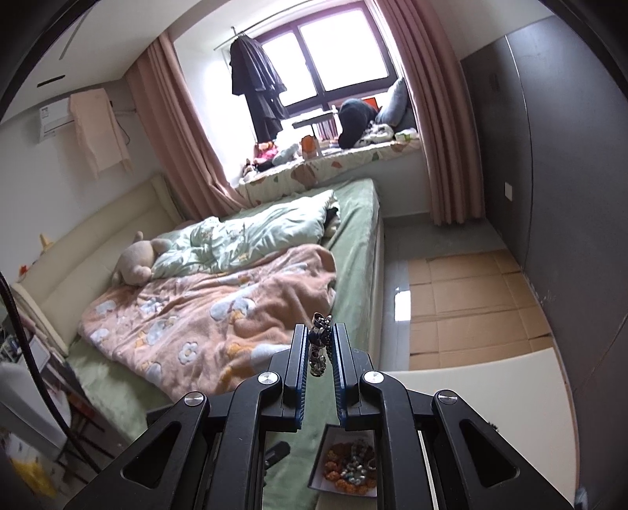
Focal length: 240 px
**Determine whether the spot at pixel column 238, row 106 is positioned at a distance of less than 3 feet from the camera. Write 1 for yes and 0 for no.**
0

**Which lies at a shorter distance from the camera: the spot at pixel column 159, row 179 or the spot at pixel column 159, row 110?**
spot at pixel column 159, row 110

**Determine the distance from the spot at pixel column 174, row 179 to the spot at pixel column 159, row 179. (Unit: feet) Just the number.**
0.8

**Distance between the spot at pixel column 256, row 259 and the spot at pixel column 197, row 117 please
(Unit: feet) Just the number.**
5.1

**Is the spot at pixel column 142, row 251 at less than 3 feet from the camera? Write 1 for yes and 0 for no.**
0

